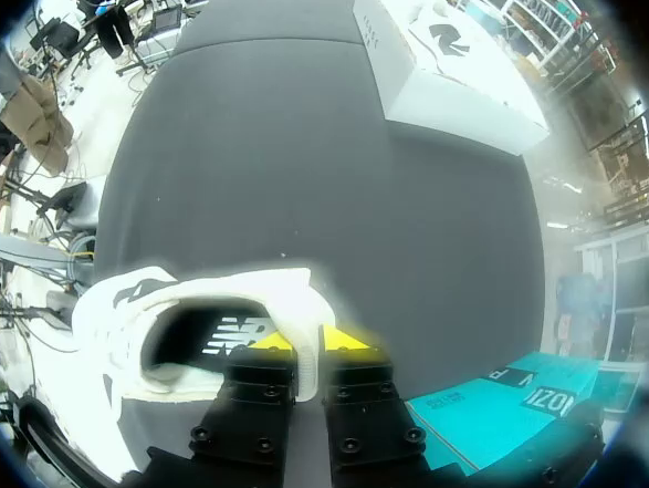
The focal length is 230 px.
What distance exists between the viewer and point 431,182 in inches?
10.34

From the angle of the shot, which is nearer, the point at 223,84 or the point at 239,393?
the point at 239,393

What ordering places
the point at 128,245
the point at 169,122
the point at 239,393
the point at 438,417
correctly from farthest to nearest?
the point at 169,122 > the point at 128,245 > the point at 438,417 > the point at 239,393

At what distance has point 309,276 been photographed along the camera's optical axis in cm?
22.9

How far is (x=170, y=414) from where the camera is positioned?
0.181m

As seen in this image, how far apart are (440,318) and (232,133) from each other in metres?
0.329

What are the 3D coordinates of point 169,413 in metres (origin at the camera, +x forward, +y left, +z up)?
(0.181, 0.185, -0.210)

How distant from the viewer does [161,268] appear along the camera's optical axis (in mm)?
210

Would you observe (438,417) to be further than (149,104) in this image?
No

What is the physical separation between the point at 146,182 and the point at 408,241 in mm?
324

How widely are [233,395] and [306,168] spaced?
22.7 cm

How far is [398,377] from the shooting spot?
223mm

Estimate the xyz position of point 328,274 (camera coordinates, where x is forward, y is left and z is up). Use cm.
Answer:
(23.1, -0.4, -3.1)

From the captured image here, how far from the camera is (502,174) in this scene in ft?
0.936

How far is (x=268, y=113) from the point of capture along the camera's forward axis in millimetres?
253

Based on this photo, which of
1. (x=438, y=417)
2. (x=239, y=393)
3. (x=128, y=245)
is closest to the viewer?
(x=239, y=393)

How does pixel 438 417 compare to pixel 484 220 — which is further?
pixel 484 220

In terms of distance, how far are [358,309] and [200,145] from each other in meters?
0.262

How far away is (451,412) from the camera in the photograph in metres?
0.170

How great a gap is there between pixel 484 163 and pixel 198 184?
0.398m

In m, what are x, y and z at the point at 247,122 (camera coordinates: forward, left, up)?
(0.248, 0.094, 0.150)

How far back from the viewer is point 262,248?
228 mm

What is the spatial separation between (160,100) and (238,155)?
7.69 inches
